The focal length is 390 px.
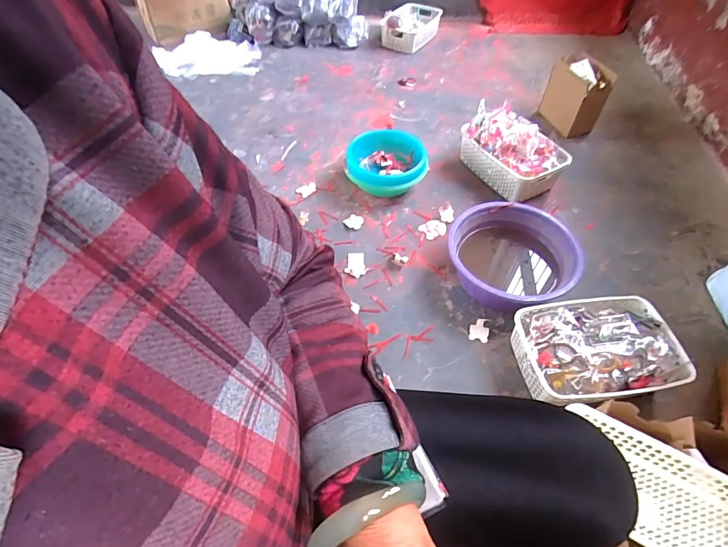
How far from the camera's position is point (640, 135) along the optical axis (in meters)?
1.334

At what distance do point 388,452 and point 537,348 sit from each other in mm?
613

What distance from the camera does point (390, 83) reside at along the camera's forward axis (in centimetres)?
161.0

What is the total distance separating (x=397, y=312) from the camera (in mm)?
915

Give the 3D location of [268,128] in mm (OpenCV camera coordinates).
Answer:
(-362, -550, 1479)

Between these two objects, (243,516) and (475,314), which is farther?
(475,314)

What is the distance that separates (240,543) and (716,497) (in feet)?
2.074

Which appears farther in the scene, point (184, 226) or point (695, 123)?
point (695, 123)

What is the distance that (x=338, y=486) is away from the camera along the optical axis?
0.716 ft

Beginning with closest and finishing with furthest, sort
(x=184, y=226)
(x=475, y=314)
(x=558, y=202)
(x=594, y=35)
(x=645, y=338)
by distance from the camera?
(x=184, y=226)
(x=645, y=338)
(x=475, y=314)
(x=558, y=202)
(x=594, y=35)

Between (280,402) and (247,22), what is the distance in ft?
7.565

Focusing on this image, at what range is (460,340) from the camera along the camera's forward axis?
0.870m

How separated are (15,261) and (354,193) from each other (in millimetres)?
1076

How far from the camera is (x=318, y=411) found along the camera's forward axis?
9.53 inches

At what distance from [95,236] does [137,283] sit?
2.4 centimetres

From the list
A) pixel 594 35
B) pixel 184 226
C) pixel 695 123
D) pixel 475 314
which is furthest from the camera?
pixel 594 35

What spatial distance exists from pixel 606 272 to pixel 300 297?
0.944 meters

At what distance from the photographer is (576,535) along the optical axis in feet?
1.047

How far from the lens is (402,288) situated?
95.9cm

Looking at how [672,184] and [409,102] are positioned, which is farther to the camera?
[409,102]

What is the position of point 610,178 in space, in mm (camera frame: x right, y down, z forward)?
(744, -286, 1179)

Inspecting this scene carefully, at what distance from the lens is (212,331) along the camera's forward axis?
7.20 inches

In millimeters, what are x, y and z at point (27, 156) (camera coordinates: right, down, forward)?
(-108, -37, 125)
